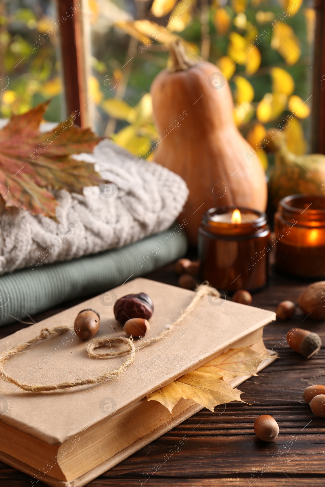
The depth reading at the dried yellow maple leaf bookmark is 49.9 cm.
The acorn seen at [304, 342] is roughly 1.9 cm across.
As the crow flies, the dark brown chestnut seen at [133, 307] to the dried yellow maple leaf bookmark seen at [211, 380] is 8.6 cm.
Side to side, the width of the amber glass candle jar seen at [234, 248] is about 6.6 cm.
